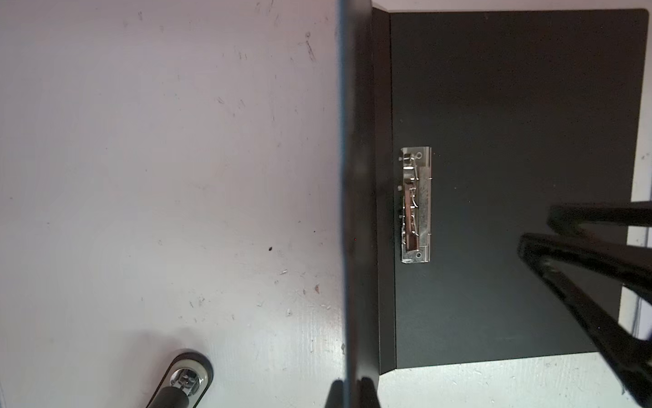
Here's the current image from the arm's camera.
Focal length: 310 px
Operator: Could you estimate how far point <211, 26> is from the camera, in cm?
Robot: I'd say 26.9cm.
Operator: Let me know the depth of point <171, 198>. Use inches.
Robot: About 11.1in from the camera.
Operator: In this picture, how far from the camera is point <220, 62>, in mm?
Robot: That's 271mm.
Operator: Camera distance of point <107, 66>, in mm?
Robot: Somewhere near 272mm.
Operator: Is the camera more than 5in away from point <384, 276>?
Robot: Yes
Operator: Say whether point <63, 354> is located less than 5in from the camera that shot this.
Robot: No
